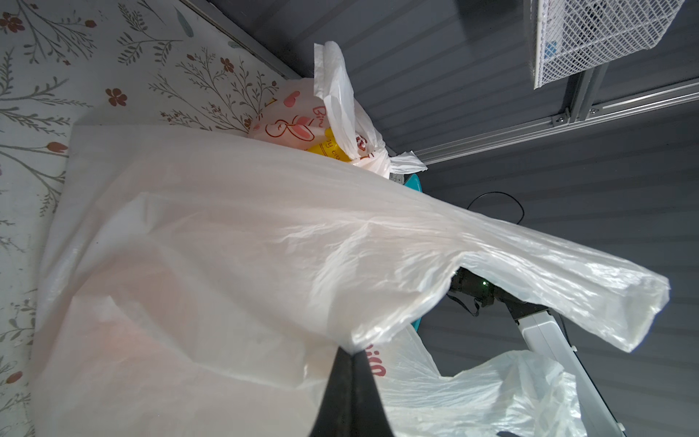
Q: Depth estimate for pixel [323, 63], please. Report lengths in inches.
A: 7.7 in
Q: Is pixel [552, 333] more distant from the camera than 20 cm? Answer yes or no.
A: yes
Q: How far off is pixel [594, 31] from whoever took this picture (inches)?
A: 9.9 in
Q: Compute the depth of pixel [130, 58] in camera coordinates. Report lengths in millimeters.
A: 255 mm
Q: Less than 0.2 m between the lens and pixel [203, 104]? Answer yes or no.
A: no
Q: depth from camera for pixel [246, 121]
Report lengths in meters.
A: 0.360 m
